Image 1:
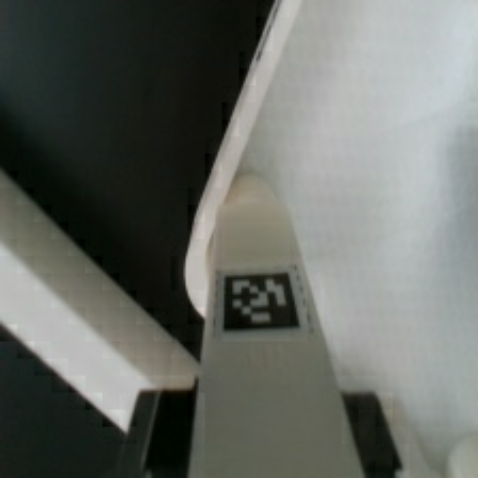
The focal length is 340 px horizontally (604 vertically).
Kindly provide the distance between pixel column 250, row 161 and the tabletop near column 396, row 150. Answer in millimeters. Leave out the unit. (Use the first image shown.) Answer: 73
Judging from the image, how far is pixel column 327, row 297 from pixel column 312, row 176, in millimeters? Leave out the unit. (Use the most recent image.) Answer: 40
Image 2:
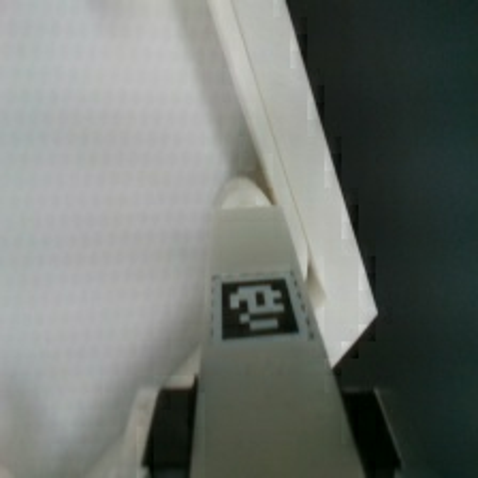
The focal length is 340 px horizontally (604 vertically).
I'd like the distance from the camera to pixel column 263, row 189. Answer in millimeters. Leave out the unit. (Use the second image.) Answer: 177
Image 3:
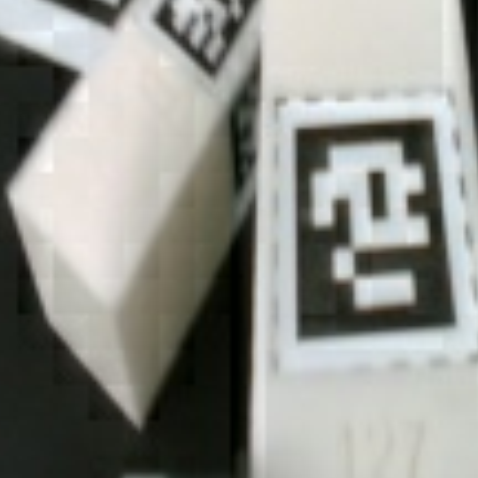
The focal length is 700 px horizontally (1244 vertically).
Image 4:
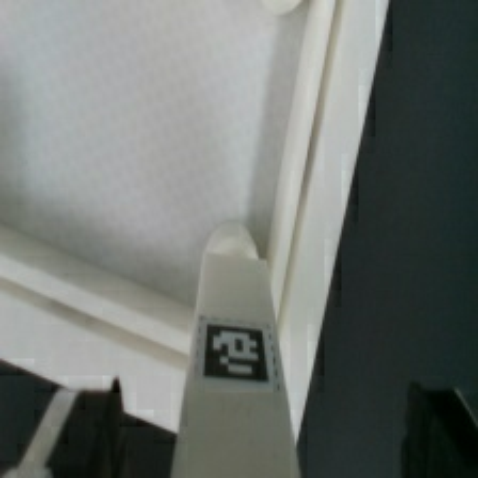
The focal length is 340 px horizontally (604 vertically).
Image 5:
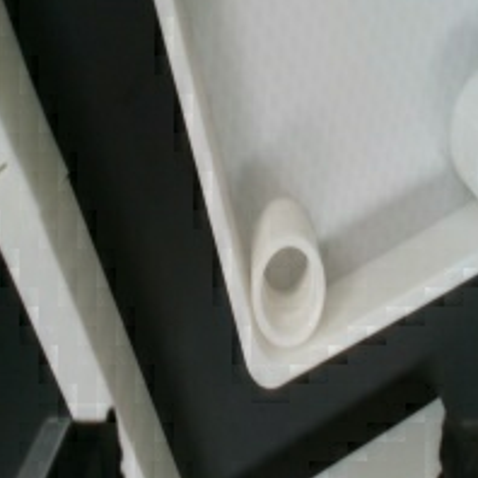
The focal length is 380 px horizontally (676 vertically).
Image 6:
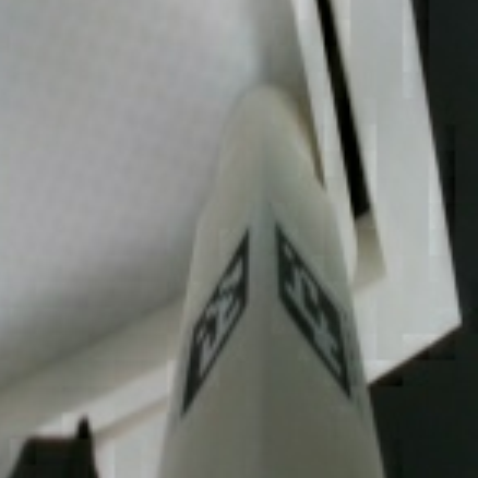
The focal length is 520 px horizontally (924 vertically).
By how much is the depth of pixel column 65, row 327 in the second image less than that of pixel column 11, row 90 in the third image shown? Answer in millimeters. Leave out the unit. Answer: 31
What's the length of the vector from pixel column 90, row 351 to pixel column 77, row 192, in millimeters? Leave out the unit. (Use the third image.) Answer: 23
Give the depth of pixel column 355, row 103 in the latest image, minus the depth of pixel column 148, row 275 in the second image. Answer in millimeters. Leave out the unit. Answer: -24
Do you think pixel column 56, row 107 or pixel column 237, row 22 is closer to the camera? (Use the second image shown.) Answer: pixel column 237, row 22
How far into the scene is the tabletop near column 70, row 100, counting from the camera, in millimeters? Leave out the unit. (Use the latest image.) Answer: 186
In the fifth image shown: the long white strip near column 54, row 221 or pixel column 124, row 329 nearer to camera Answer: long white strip near column 54, row 221
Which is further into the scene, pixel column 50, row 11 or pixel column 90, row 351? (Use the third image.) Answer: pixel column 50, row 11
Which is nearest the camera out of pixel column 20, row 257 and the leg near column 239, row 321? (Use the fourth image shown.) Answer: leg near column 239, row 321
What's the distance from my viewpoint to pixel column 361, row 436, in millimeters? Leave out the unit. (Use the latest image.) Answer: 97
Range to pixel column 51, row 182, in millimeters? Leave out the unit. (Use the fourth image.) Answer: 187
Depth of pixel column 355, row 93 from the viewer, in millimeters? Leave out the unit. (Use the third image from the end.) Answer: 167
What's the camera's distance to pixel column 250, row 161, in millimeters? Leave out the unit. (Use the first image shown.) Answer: 169
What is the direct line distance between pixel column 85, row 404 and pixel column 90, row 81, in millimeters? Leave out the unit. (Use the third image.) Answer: 44
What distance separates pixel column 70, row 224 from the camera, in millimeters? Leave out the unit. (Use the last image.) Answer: 197
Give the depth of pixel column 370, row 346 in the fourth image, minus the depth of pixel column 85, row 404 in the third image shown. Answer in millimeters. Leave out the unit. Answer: 39
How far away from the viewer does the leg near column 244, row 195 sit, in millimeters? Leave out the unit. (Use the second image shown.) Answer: 167
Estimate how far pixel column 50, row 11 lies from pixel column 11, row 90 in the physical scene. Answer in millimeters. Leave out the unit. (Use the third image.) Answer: 19
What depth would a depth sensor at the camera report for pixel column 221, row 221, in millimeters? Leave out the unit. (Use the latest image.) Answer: 140
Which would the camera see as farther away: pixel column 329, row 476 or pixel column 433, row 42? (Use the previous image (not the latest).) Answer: pixel column 329, row 476
